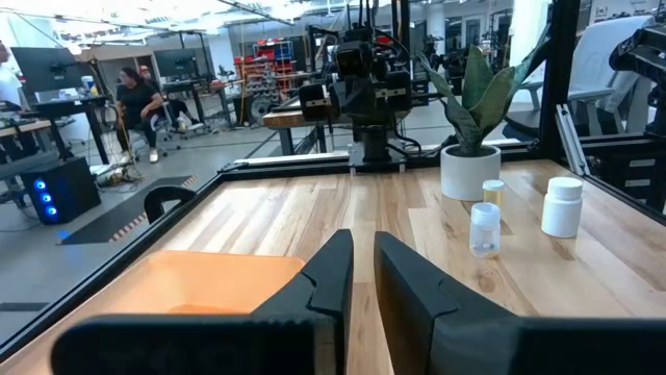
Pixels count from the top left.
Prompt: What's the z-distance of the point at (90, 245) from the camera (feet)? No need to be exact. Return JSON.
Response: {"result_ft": 9}

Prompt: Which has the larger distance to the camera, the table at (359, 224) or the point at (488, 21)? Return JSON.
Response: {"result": "point at (488, 21)"}

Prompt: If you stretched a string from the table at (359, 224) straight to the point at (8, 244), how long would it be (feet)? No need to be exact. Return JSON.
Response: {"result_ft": 12}

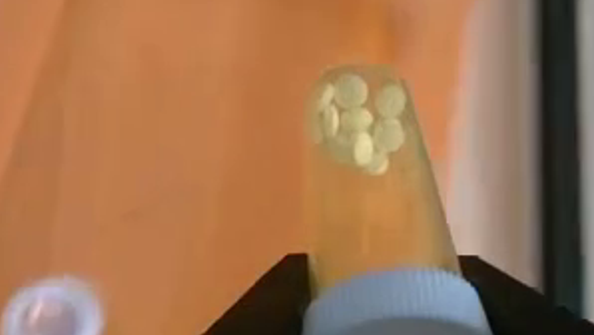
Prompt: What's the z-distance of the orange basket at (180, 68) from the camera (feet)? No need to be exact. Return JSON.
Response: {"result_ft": 1}

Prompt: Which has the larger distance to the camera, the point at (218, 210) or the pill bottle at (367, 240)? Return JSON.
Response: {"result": "point at (218, 210)"}

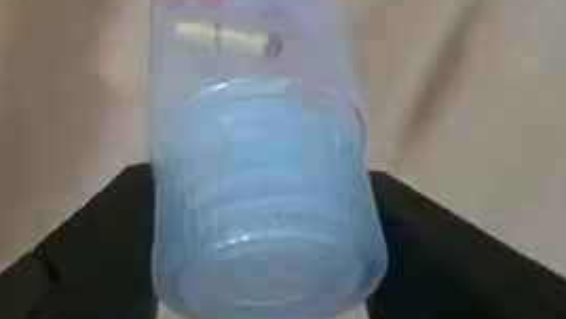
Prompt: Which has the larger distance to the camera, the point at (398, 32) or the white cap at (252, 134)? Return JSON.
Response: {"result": "point at (398, 32)"}

